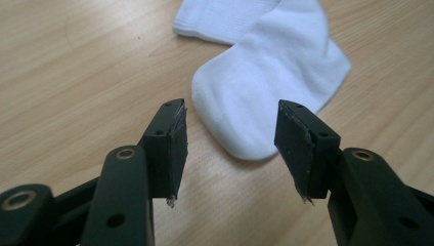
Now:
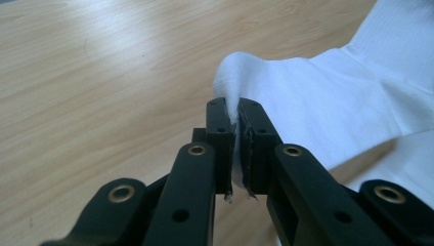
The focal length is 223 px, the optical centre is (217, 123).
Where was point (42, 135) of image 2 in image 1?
[11, 152]
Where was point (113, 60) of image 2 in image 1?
[101, 46]
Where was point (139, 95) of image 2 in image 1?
[134, 93]
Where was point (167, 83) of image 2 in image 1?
[170, 75]
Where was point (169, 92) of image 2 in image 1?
[173, 88]
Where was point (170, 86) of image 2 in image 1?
[174, 79]
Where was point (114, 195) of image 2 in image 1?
on the gripper
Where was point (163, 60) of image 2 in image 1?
[164, 43]
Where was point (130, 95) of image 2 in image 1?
[122, 93]
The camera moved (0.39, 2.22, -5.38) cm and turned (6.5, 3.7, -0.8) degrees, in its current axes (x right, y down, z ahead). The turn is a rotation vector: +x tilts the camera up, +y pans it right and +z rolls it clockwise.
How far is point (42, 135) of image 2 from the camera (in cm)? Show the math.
In image 1: (11, 152)
Lens distortion: small
Without the rotation = (11, 152) rotated by (-6.5, -3.7, 0.8) degrees = (-23, 178)
Disparity in x = -23 - 42 = -65 px
Pixels from centre = -23 - 217 = -240 px
Depth = (focal length * move right - pixels from centre * move ahead) / disparity = (223 * 0.39 - (-240) * (-5.38)) / (-65) = (86.97 - 1291.2) / (-65) = -1204.23 / (-65) = 18.5 cm
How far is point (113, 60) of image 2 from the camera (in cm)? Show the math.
In image 1: (101, 46)
Lens distortion: small
Without the rotation = (101, 46) rotated by (-6.5, -3.7, 0.8) degrees = (87, 69)
Disparity in x = 87 - 113 = -26 px
Pixels from centre = 87 - 217 = -130 px
Depth = (focal length * move right - pixels from centre * move ahead) / disparity = (223 * 0.39 - (-130) * (-5.38)) / (-26) = (86.97 - 699.4) / (-26) = -612.43 / (-26) = 23.6 cm
